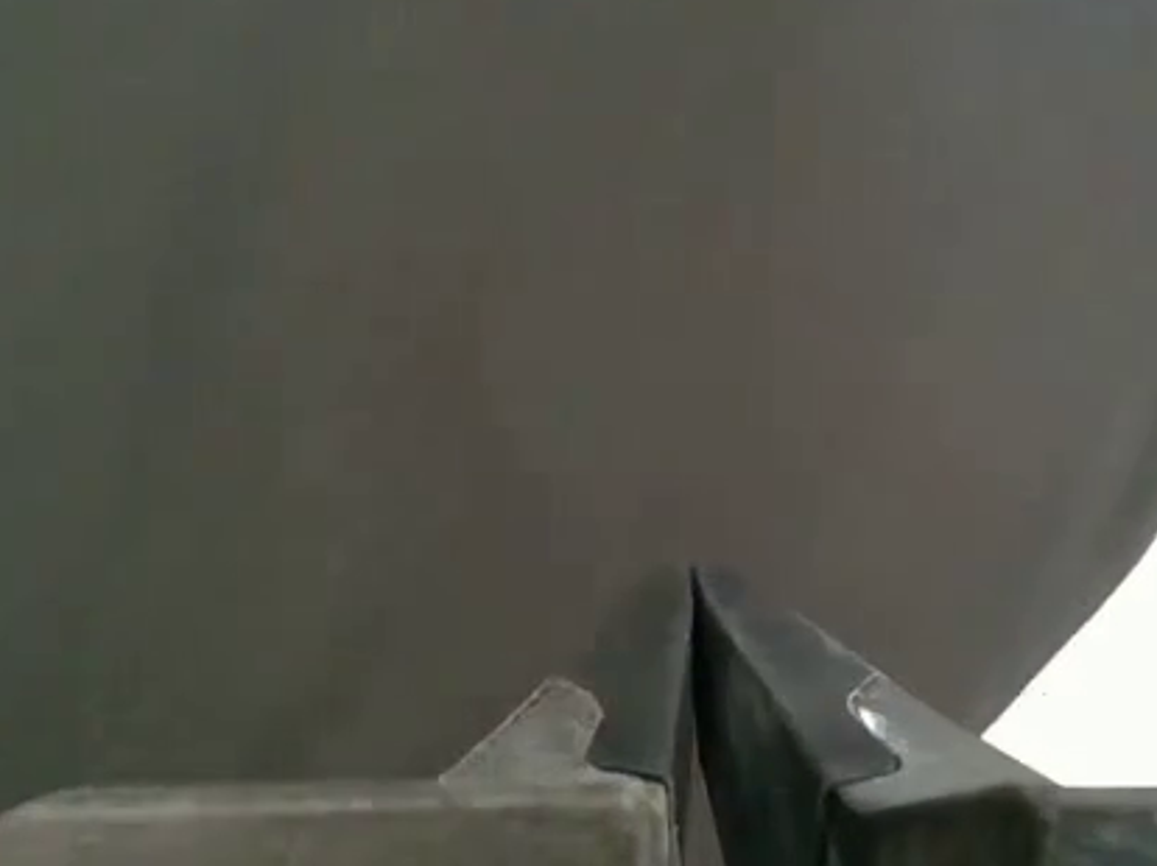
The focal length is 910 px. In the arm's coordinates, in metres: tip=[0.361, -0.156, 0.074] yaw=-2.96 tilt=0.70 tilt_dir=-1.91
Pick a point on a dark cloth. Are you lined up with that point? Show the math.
Dark cloth: at (401, 300)
Where the gripper would land if lowered vertically: (518, 630)
Gap right in the picture ≈ -0.027 m
Gap up in the picture ≈ 0.060 m
Picture right, in the arm's axes = (cos(yaw), sin(yaw)) = (cos(-2.96), sin(-2.96)) = (-0.984, -0.181)
Picture up, in the arm's axes = (-sin(yaw), cos(yaw)) = (0.181, -0.984)
Move = gap right · picture right + gap up · picture up = -0.027 · (-0.984, -0.181) + 0.060 · (0.181, -0.984) = (0.037, -0.054) m
Goal = tip + move = (0.361, -0.156) + (0.037, -0.054) = (0.398, -0.210) m
Distance to move = √(0.037² + (-0.054)²) = 0.065 m
Lined up (within 0.02 m)? 0.065 ≥ 0.02, so no
